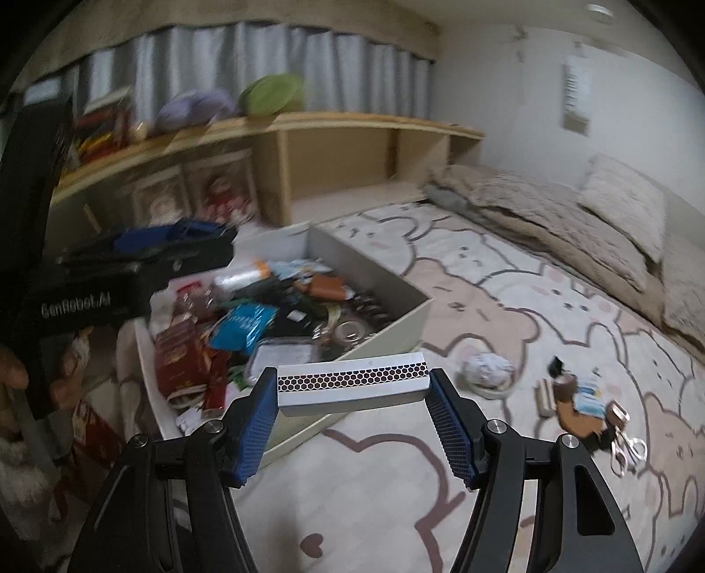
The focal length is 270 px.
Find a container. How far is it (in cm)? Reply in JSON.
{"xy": [375, 269], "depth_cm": 36.6}
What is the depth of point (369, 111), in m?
0.936
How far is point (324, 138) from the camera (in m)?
0.815
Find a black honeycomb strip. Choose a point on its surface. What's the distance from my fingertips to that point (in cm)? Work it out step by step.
Where the fingertips would meet: at (357, 378), depth ≈ 12.9 cm
Black honeycomb strip: at (352, 383), depth ≈ 10.6 cm
Ahead = object depth − fingertip depth = 10.6 − 12.9 = -2.3 cm
Right of the fingertips ≈ -0.2 cm
Down from the fingertips ≈ -0.4 cm
Straight-line distance = √(ahead² + right² + down²) = √((-2.3)² + (-0.2)² + (-0.4)²) = 2.3 cm
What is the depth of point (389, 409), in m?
0.315
